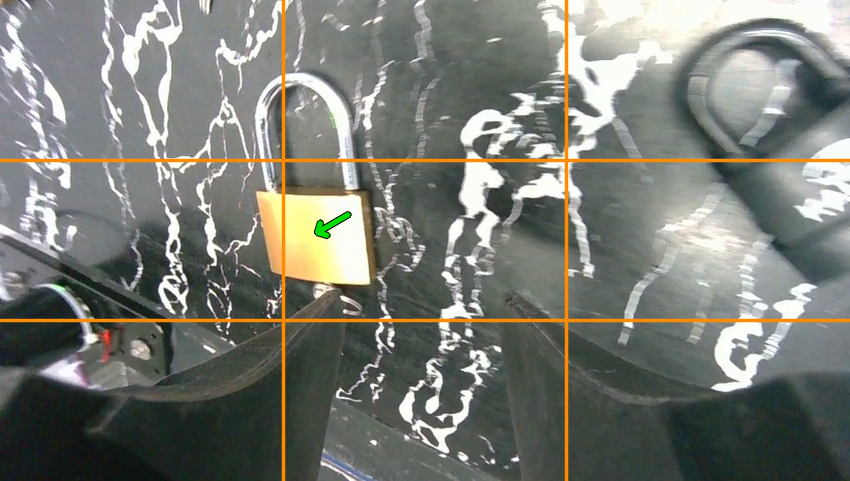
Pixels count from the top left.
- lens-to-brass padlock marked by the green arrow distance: 232 mm
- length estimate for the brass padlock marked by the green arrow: 110 mm
